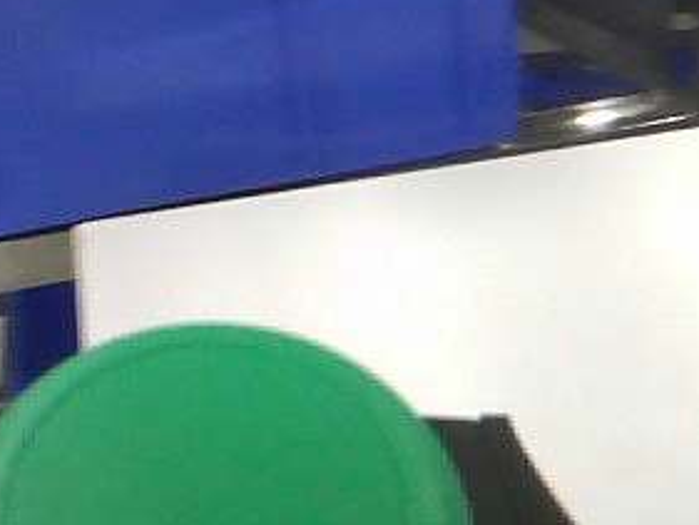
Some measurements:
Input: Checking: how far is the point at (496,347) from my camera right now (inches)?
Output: 20.9 in from the camera.
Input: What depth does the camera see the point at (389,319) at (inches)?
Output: 21.7 in from the camera.
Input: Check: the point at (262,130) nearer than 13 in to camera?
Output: no
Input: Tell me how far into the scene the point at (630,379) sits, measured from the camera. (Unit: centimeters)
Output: I'd say 51.2 cm.
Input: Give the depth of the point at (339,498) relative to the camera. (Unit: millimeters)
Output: Close to 85 mm.
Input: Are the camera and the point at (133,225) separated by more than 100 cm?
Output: no
